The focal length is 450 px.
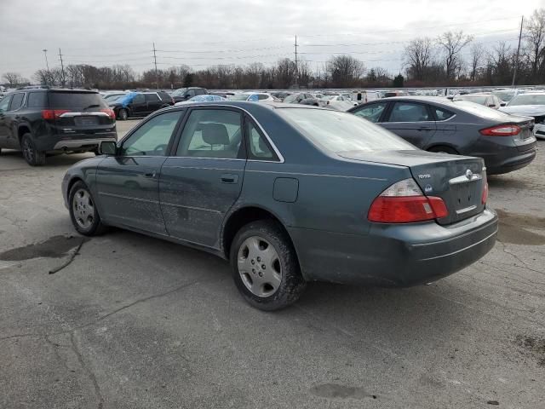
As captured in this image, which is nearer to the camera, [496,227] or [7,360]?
[7,360]

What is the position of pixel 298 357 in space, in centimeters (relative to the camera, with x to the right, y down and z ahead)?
(17, 98, 289)

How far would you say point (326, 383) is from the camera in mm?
2633

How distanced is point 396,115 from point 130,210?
5435 mm

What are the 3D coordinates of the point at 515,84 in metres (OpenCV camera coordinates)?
(33.51, -16.49, 62.22)

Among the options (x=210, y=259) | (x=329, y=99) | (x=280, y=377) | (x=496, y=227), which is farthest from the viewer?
(x=329, y=99)

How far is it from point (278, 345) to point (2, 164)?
11.2 metres

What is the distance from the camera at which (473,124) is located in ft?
23.9

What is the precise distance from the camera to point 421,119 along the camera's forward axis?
25.6 ft

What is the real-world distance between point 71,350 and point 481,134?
21.8ft

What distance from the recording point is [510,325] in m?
3.24

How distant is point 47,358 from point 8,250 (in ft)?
8.56

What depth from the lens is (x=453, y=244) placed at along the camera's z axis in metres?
2.93

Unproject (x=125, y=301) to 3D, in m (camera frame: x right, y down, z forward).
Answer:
(-1.21, 0.79, 3.71)

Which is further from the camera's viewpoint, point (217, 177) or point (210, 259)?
point (210, 259)

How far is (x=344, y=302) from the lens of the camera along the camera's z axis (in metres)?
3.66

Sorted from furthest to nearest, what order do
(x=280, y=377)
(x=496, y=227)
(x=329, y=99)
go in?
1. (x=329, y=99)
2. (x=496, y=227)
3. (x=280, y=377)

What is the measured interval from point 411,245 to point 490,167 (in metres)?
5.38

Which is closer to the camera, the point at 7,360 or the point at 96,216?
the point at 7,360

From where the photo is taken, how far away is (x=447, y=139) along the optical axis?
749cm

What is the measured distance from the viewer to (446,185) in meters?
3.01

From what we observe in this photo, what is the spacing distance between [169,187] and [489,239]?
267cm

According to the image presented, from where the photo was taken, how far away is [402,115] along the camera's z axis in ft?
26.6
